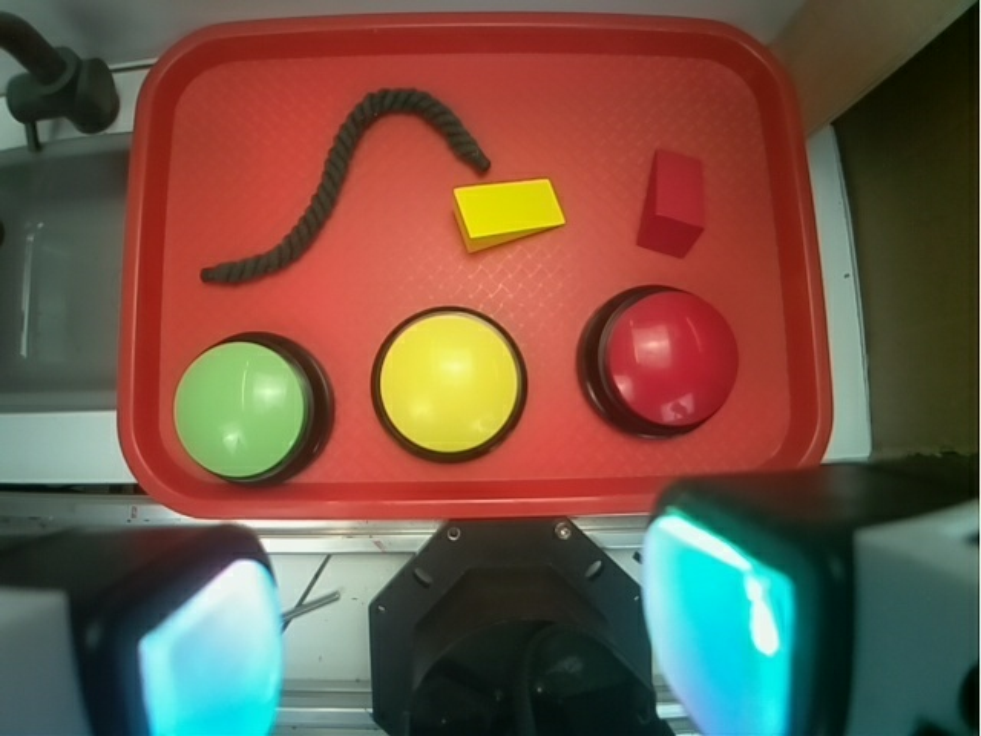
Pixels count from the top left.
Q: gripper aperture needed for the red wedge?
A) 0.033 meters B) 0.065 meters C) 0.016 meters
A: A) 0.033 meters
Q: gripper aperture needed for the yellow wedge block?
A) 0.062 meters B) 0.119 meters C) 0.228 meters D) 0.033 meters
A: D) 0.033 meters
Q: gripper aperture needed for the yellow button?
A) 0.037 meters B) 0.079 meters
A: B) 0.079 meters
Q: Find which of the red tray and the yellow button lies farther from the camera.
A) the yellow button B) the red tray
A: B) the red tray
